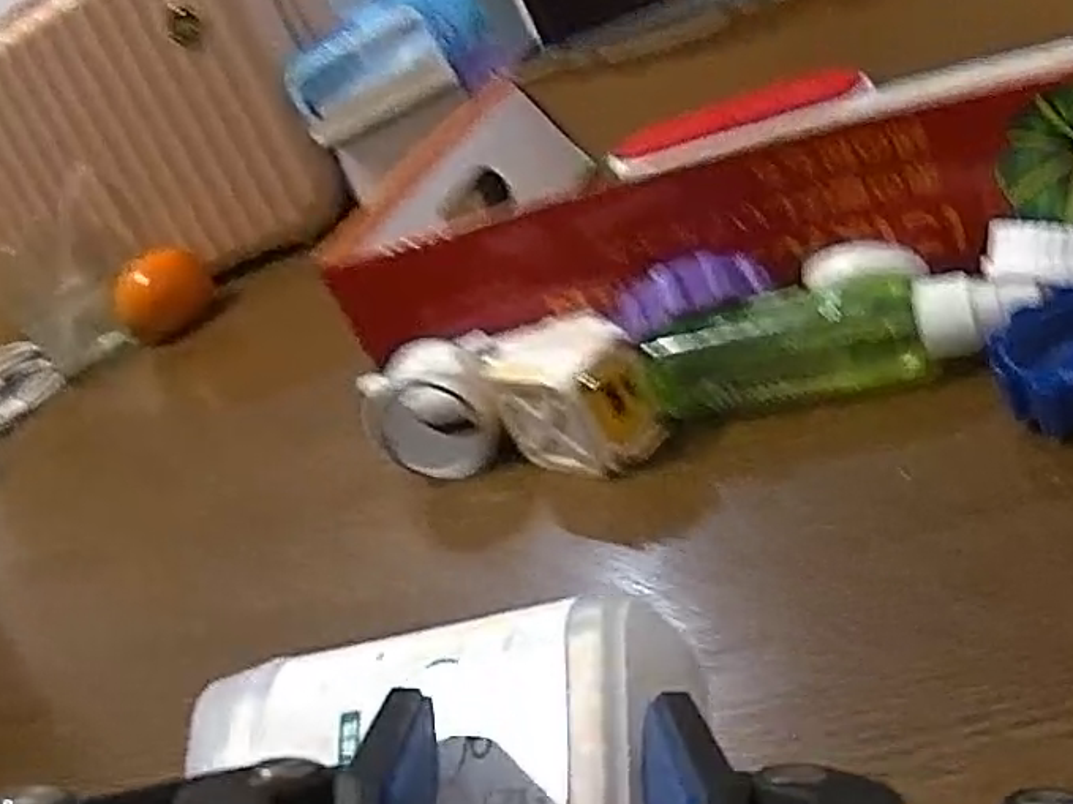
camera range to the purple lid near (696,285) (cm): 36.3
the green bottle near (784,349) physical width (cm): 3.2
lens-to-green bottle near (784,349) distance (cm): 35.2
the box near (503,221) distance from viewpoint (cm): 41.3
